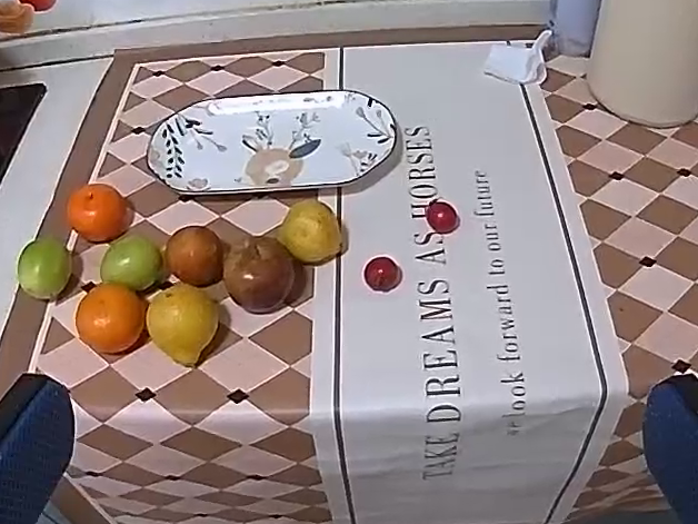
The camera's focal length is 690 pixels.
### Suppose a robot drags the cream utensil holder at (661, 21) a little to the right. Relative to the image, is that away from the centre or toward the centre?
away from the centre

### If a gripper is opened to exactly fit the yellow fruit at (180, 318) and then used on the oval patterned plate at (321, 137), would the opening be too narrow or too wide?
too narrow

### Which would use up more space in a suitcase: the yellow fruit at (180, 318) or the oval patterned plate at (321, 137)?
the oval patterned plate

